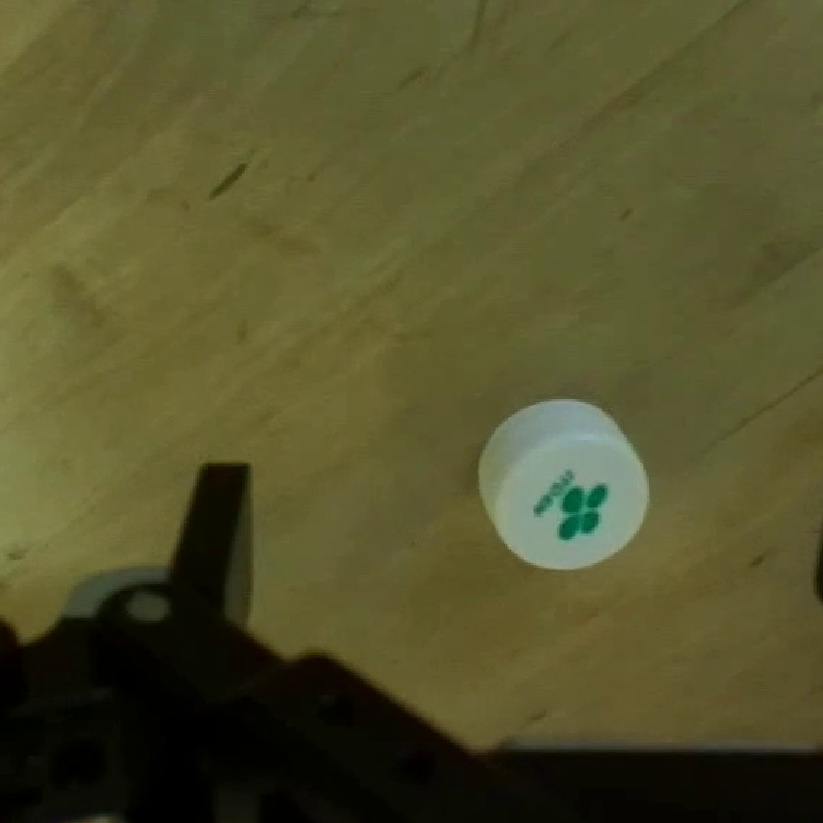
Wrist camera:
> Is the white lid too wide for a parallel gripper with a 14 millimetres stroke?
Yes.
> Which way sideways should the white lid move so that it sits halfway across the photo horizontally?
Left.
